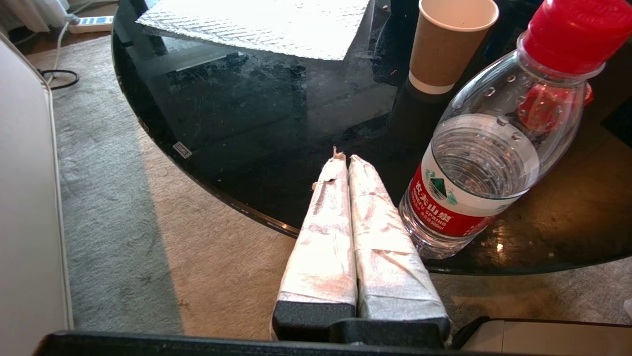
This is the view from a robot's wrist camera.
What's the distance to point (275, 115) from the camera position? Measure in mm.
373 millimetres
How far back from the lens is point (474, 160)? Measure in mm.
170 millimetres
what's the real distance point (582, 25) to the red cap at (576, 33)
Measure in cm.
0.3 centimetres
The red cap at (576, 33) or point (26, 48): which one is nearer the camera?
the red cap at (576, 33)
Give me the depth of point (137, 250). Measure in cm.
75.1 centimetres
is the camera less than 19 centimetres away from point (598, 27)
yes
